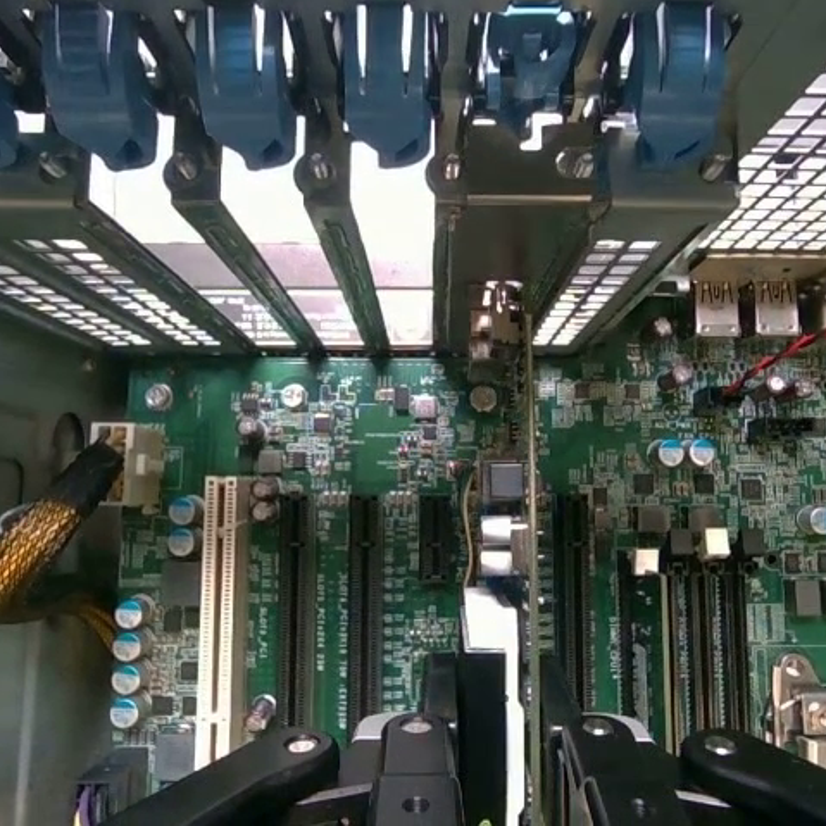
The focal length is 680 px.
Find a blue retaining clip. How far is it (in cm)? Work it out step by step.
Pixel: (392, 75)
Edge pixels: (345, 87), (426, 81)
Apparent span = √((426 - 345)² + (87 - 81)²) = 81 px
Physical span ≈ 1.1 cm
Depth = focal length × physical span / apparent span = 680 × 1.1 / 81 = 9.2 cm
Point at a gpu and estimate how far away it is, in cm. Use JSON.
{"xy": [499, 568], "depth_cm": 14.5}
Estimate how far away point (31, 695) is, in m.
0.17
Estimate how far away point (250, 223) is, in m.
0.12
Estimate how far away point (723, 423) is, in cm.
21.2
